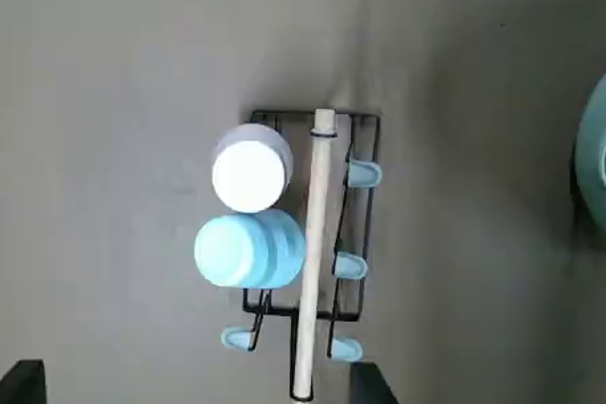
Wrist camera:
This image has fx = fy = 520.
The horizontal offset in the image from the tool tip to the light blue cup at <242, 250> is 1.5 centimeters right.
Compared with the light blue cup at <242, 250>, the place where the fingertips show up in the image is lower.
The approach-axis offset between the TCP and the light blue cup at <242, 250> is 25.0 centimeters.
